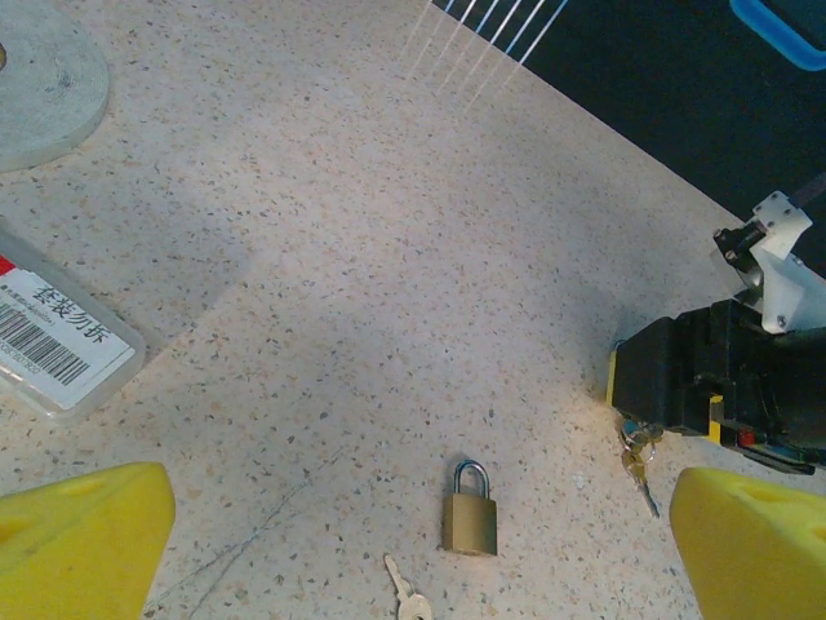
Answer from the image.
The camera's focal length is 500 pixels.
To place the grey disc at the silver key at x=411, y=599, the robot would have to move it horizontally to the right in the image.
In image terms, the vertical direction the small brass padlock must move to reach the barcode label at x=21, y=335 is up.
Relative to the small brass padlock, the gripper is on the left.
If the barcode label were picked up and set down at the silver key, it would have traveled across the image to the right.
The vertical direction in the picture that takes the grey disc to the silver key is down.
